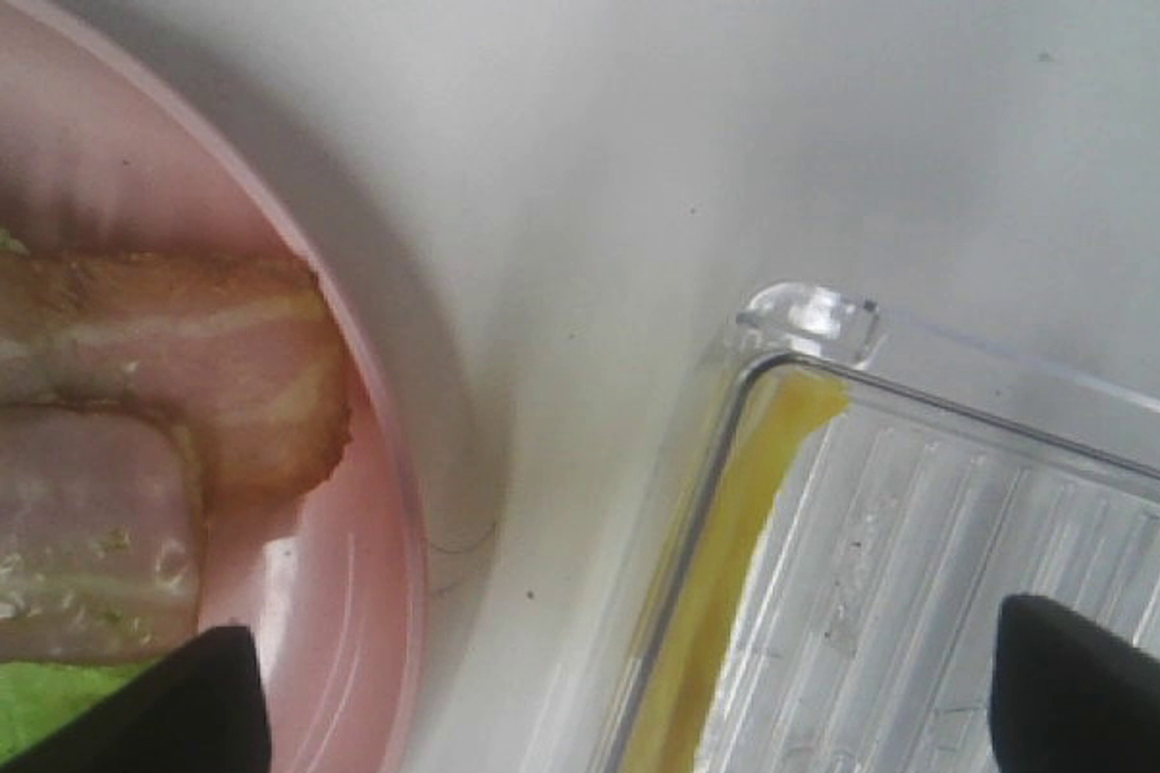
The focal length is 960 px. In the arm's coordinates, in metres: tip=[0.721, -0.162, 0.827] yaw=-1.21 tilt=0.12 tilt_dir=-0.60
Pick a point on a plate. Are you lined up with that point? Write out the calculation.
Plate: at (108, 162)
Spot straight below the gripper: (570, 461)
Error right in the image ≈ -0.082 m
Error up in the image ≈ 0.059 m
Image right, in the arm's axes = (cos(yaw), sin(yaw)) = (cos(-1.21), sin(-1.21)) = (0.353, -0.936)
Image up, in the arm's axes = (-sin(yaw), cos(yaw)) = (0.936, 0.353)
Move = error right × image right + error up × image up = -0.082 × (0.353, -0.936) + 0.059 × (0.936, 0.353) = (0.026, 0.098) m
Goal = tip + move = (0.721, -0.162) + (0.026, 0.098) = (0.747, -0.064) m
Length of the move = √(0.026² + 0.098²) = 0.101 m
Lined up (within 0.02 m)? 0.101 ≥ 0.02, so no
